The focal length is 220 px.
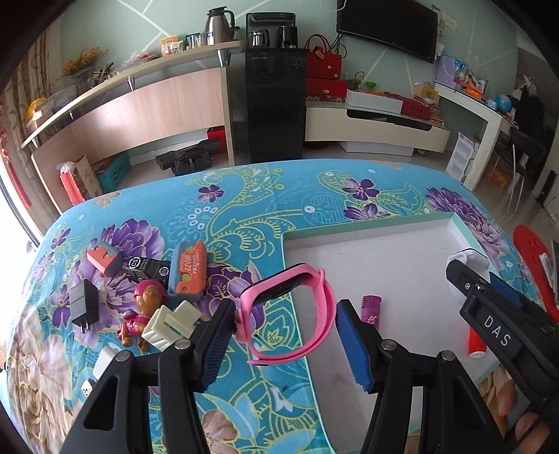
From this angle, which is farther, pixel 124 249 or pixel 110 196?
pixel 110 196

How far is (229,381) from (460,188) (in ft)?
1.920

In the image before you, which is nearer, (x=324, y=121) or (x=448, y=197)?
(x=448, y=197)

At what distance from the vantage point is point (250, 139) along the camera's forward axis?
1.119 m

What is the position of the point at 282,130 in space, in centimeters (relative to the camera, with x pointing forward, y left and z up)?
(110.3, 0.9, 66.7)

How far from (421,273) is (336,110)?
1.190 meters

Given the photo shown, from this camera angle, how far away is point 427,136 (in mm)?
1248

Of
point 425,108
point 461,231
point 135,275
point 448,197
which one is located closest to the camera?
point 135,275

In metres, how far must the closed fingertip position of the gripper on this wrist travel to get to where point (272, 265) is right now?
0.116

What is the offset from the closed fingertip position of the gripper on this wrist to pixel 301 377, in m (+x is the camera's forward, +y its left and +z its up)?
(0.033, -0.016, -0.081)

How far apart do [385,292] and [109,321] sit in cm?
32.7

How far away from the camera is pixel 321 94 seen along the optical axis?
1119mm

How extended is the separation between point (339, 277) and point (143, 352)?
229 mm

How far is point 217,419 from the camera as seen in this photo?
0.134m

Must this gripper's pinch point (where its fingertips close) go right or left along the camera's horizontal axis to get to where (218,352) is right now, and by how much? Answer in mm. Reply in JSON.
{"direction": "left", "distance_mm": 27}

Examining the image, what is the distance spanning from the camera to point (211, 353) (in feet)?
0.232

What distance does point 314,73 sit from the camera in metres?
1.024

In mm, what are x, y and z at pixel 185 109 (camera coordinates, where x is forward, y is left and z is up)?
(1011, 598, 833)

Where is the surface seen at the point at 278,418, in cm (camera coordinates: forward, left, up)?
(13.8, 0.4, -14.5)

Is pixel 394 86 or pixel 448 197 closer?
pixel 448 197

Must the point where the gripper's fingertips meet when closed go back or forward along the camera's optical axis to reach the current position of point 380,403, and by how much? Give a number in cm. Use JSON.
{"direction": "back", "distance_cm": 8.7}

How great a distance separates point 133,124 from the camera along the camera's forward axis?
0.959 meters

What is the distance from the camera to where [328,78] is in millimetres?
1052

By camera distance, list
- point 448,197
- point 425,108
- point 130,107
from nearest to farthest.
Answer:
point 448,197, point 130,107, point 425,108

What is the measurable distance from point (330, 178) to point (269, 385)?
0.317 m

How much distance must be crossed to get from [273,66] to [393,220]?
1049mm

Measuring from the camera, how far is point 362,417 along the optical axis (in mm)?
134
